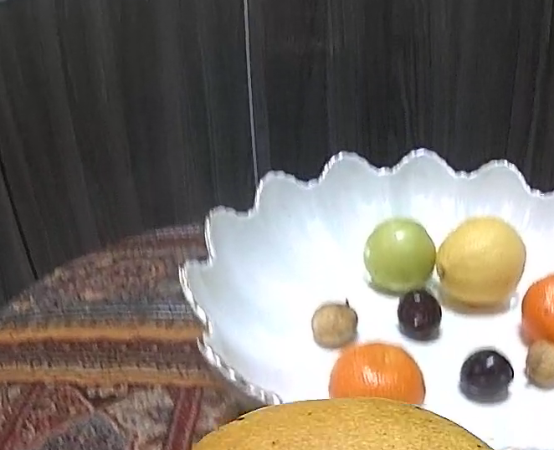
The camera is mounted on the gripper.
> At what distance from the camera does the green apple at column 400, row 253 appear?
31.8 centimetres
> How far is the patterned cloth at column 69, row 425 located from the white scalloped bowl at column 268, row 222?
17.9 centimetres
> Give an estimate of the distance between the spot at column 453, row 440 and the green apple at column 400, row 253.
23.0 centimetres
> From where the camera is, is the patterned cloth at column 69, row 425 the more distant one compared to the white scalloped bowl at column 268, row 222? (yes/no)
No
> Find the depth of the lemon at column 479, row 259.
29.2 centimetres
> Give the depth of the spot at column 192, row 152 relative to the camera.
76.4 centimetres
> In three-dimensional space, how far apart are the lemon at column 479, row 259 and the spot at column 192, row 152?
54.8 centimetres
